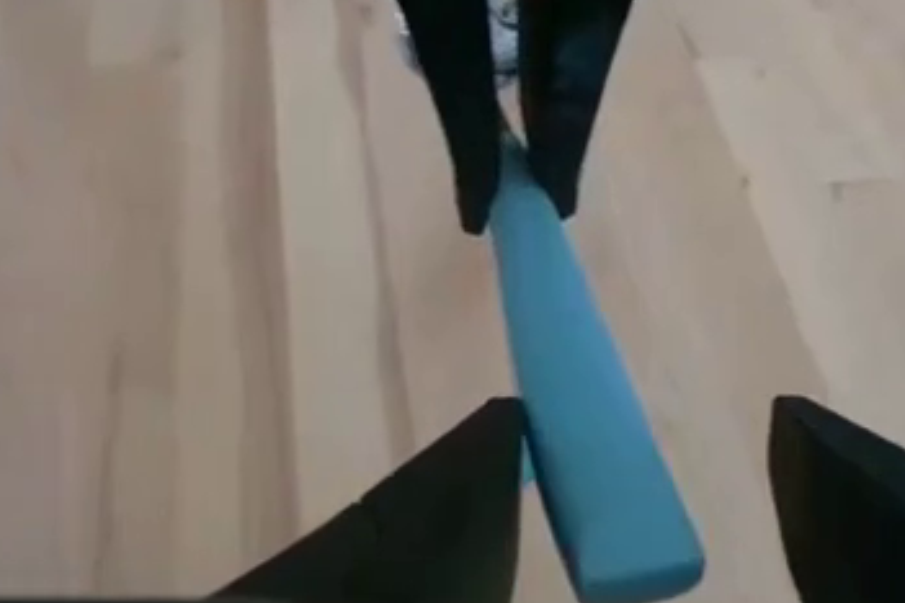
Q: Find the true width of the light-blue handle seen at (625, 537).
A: 0.014 m
